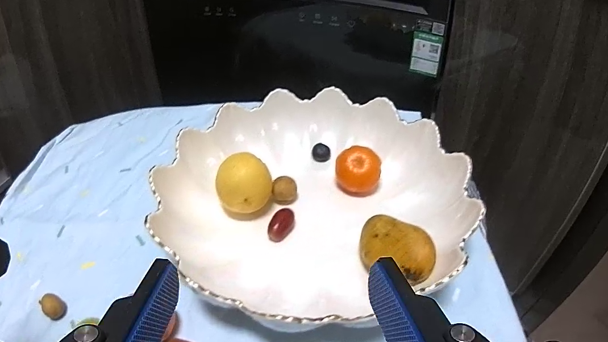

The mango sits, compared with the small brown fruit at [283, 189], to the right in the photo.
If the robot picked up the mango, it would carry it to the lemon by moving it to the left in the frame.
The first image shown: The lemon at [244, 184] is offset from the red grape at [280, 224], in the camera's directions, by 3.3 centimetres to the left, 3.5 centimetres up and 0.0 centimetres forward.
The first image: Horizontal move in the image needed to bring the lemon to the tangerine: right.
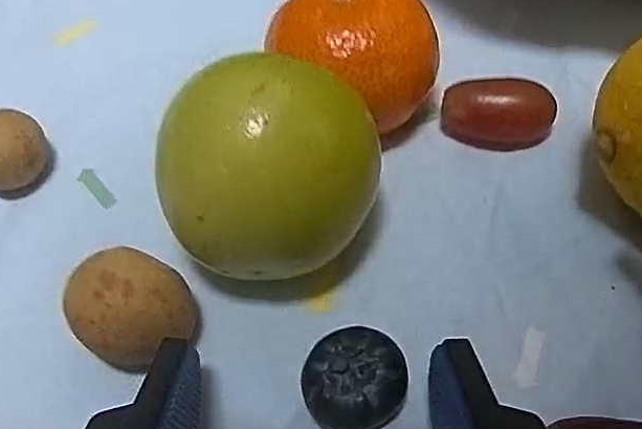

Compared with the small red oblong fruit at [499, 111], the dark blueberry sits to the left in the photo.
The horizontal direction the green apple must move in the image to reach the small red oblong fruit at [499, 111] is right.
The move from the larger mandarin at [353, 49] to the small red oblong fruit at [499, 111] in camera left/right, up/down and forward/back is 3.8 centimetres to the right, 1.3 centimetres down and 0.9 centimetres forward.
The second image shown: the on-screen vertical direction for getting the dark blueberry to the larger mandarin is up
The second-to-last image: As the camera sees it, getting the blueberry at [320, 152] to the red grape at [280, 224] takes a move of 4.6 centimetres to the left, 6.8 centimetres down and 8.2 centimetres back.
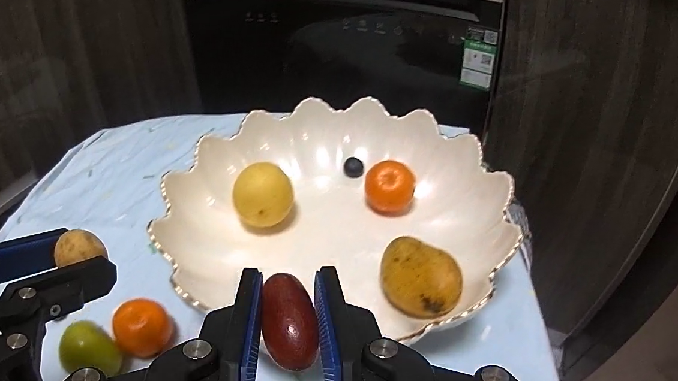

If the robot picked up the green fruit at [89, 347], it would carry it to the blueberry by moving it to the right in the frame.
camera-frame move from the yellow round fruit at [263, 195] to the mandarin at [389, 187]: 10.9 centimetres to the right, 0.6 centimetres up and 1.2 centimetres forward
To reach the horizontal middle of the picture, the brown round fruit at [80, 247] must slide right.
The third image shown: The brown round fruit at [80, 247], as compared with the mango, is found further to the left in the image.
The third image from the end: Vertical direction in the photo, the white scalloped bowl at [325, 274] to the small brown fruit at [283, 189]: up.
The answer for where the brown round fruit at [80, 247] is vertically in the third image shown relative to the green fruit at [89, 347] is up.
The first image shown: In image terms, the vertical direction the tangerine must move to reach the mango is down.
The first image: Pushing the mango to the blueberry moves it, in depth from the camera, farther
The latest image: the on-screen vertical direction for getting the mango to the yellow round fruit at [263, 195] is up
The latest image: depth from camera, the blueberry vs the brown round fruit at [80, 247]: farther
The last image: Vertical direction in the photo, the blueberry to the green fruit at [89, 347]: down.
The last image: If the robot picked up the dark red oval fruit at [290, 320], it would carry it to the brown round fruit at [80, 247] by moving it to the left in the frame.
